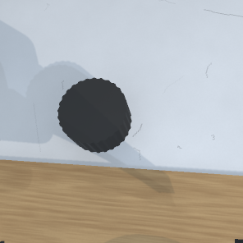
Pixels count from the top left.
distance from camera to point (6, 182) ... 18 centimeters
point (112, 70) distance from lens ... 20 centimeters
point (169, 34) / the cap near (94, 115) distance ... 8 centimeters
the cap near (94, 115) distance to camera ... 16 centimeters
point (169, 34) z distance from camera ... 20 centimeters
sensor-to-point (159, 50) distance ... 20 centimeters
